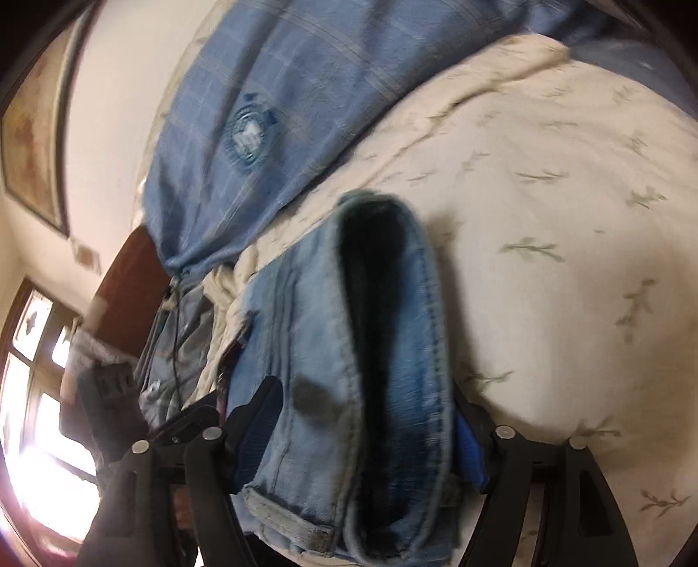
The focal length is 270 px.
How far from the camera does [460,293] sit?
12.0 cm

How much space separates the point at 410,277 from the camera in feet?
0.393

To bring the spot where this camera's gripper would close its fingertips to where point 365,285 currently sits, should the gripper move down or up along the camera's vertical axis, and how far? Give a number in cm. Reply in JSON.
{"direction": "up", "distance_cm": 4.6}

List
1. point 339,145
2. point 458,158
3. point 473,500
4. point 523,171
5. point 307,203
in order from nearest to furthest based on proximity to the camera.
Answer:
point 473,500
point 523,171
point 458,158
point 339,145
point 307,203

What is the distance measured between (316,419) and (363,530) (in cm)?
5.4

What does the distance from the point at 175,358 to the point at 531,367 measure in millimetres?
667

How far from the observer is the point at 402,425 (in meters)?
0.098

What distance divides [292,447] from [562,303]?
0.440 ft

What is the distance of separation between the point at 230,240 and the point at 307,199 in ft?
0.798

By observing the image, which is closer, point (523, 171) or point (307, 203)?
point (523, 171)

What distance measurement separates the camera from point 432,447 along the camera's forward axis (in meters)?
0.086

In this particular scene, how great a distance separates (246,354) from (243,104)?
46.0 cm

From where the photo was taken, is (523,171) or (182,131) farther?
(182,131)

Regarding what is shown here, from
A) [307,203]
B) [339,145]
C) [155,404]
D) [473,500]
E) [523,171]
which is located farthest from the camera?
[155,404]

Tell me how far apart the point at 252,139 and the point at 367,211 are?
0.418m

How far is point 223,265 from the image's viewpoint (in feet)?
1.914

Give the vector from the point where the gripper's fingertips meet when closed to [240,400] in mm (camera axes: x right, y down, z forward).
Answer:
(-73, 22, 22)

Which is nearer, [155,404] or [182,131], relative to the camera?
[182,131]

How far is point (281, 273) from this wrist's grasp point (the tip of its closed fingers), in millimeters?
76

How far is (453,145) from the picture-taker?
0.165m

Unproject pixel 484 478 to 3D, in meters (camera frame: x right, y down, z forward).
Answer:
(0.039, 0.051, 0.061)

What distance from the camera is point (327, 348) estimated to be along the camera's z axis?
0.367 ft

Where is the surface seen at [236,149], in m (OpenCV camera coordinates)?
(-0.227, -0.304, 0.416)

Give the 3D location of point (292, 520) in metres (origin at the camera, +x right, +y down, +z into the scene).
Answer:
(-0.026, 0.089, 0.083)

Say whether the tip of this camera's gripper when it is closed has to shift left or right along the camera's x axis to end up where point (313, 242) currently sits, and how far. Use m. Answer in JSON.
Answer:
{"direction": "left", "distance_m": 0.021}

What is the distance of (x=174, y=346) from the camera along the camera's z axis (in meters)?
0.543

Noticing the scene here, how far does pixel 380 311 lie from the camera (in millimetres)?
123
